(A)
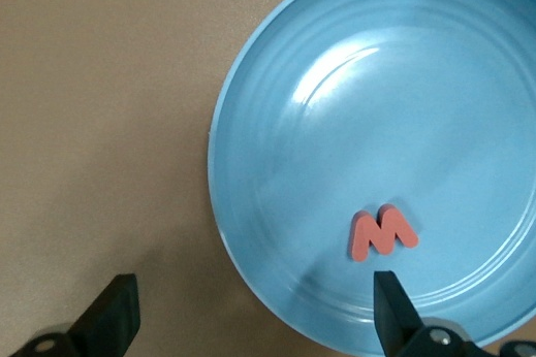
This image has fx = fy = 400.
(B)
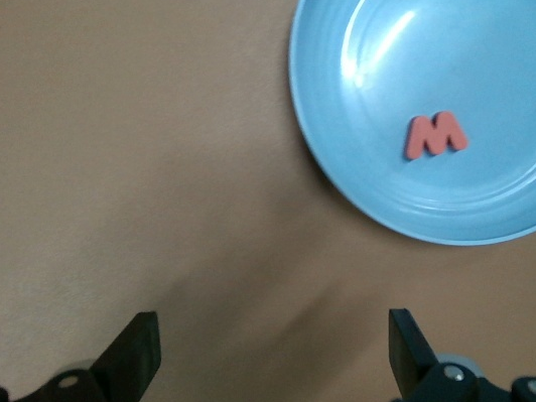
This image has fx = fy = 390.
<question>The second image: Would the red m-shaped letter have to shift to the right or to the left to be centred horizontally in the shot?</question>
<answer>left</answer>
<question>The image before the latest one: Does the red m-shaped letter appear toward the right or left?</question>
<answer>right</answer>
